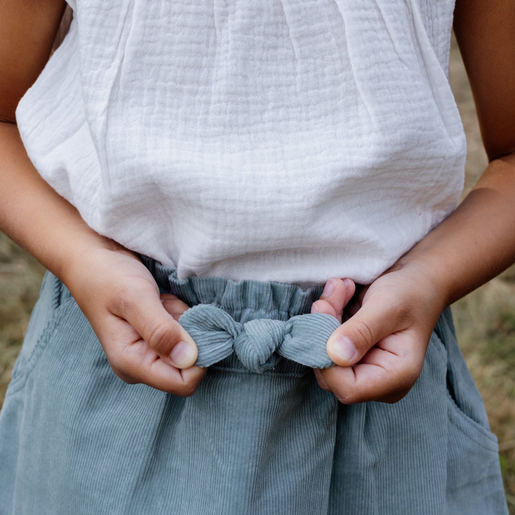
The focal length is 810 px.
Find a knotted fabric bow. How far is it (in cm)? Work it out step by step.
Location: (259, 338)
Edges: (183, 327), (325, 342)
Span in pixels = √((325 - 183)² + (342 - 327)²) = 143 px
Actual span ≈ 7.3 cm
Distance from the camera = focal length × actual span / span in pixels = 810 × 7.3 / 143 = 41.3 cm
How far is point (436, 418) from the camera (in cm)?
47.4
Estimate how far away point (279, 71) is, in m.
0.42
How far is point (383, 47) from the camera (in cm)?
41.1
